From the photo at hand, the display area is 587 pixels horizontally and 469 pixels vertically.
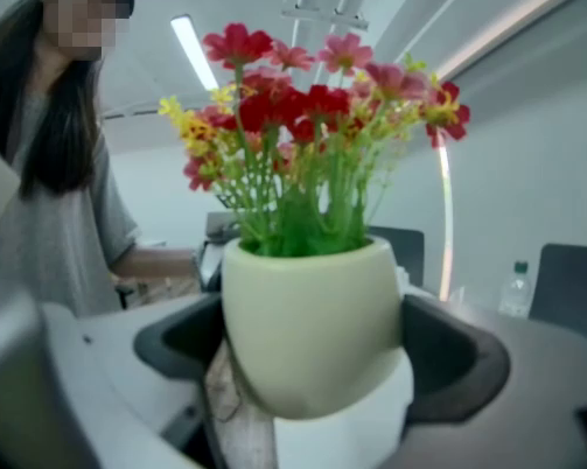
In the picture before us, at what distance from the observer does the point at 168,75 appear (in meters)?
1.884

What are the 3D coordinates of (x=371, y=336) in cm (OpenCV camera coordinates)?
(3.6, 5.0, 7.5)

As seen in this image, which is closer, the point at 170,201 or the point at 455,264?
the point at 455,264

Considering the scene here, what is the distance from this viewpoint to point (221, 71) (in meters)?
1.963

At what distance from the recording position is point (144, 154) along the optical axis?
2897 mm

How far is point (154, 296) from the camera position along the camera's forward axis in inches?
91.50

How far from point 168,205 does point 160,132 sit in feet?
5.430

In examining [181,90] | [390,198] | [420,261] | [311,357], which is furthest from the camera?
[181,90]

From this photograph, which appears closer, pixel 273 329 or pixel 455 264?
pixel 273 329

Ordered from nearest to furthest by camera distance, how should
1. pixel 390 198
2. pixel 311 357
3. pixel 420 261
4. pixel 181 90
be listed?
pixel 311 357, pixel 420 261, pixel 390 198, pixel 181 90

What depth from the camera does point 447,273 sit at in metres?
0.729

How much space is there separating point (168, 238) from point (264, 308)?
389.9cm

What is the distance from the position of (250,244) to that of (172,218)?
12.441 ft

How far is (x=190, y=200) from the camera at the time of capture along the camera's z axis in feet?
10.077

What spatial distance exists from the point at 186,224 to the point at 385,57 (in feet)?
12.083

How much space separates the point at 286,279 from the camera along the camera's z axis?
2.68 inches

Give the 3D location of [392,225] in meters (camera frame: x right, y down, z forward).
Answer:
(0.746, -0.054, 1.212)

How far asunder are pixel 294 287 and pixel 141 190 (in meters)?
4.342

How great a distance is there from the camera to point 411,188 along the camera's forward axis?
37.78 inches

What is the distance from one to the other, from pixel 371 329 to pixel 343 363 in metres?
0.020

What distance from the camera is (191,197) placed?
10.067 feet

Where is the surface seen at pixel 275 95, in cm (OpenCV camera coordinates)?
(-1.0, -7.1, 7.3)

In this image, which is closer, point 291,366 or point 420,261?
point 291,366
